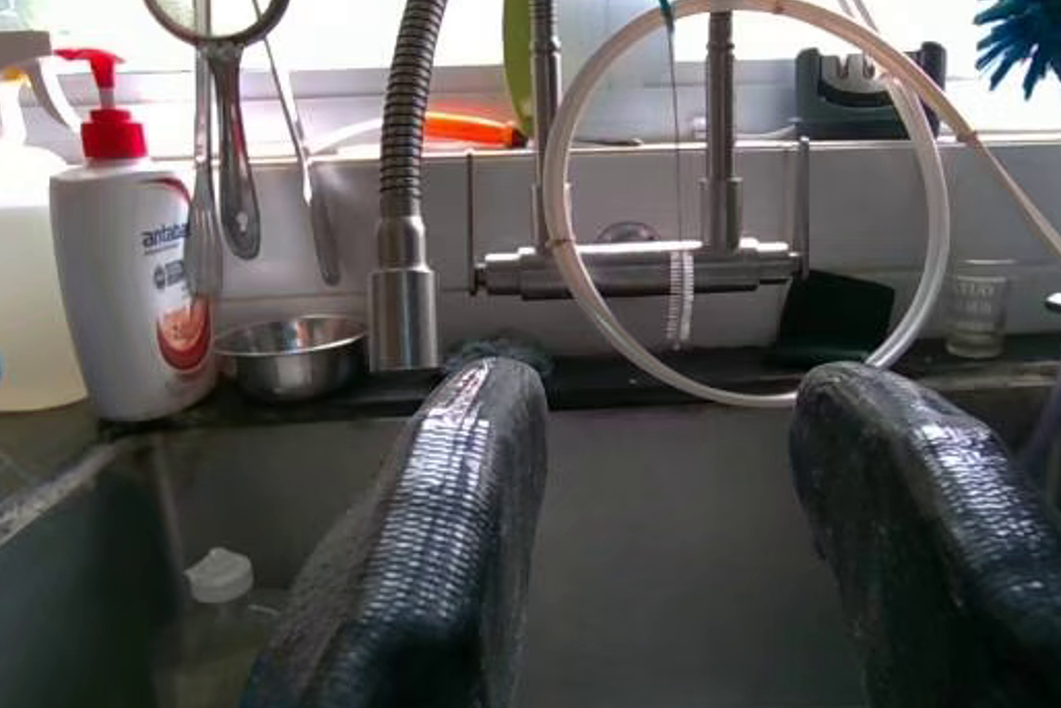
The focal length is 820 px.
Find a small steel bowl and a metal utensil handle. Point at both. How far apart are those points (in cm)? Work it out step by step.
Small steel bowl: at (302, 358), depth ~ 45.7 cm
Metal utensil handle: at (242, 223), depth ~ 48.2 cm
Difference across the image ~ 9.0 cm
Depth difference = 48.2 - 45.7 = 2.5 cm
Distance = sqrt(difference across the image**2 + depth difference**2) = sqrt(9.0**2 + 2.5**2) = 9.3 cm
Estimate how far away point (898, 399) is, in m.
0.08
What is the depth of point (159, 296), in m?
0.44
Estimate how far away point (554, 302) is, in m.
0.49
